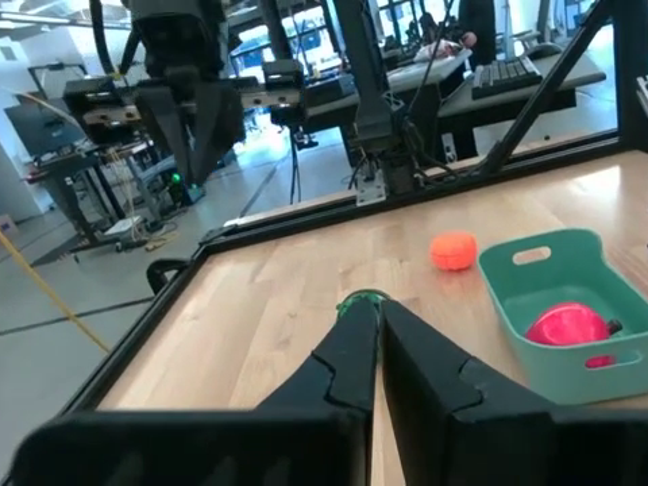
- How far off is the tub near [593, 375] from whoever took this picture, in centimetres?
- 26.5 cm
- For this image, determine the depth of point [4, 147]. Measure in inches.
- 193.1 in
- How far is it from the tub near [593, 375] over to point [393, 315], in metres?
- 0.239 m
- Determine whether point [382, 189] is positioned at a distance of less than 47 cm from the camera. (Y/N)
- N
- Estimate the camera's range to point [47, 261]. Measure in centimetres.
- 421.8 cm
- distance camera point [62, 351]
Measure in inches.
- 96.4 in
